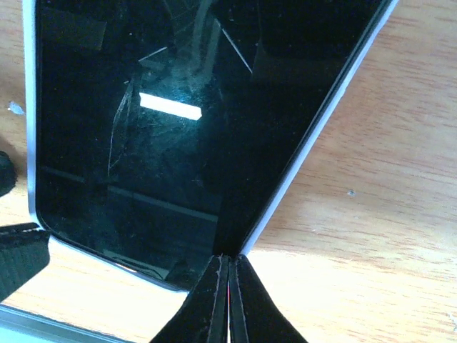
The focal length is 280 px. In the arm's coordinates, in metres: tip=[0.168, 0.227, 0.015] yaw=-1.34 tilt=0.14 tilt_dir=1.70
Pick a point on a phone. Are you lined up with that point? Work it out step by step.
Phone: at (178, 128)
Going straight down, the gripper lands at: (229, 260)
Gap right in the image ~ -0.015 m
Gap up in the image ~ 0.048 m
Image right, in the arm's axes = (cos(yaw), sin(yaw)) = (cos(-1.34), sin(-1.34)) = (0.229, -0.973)
Image up, in the arm's axes = (-sin(yaw), cos(yaw)) = (0.973, 0.229)
Move = gap right * image right + gap up * image up = -0.015 * (0.229, -0.973) + 0.048 * (0.973, 0.229) = (0.043, 0.026) m
Target = tip + move = (0.168, 0.227) + (0.043, 0.026) = (0.211, 0.253) m
Length of the move = sqrt(0.043**2 + 0.026**2) = 0.050 m
Lined up (within 0.02 m)? 0.050 >= 0.02, so no
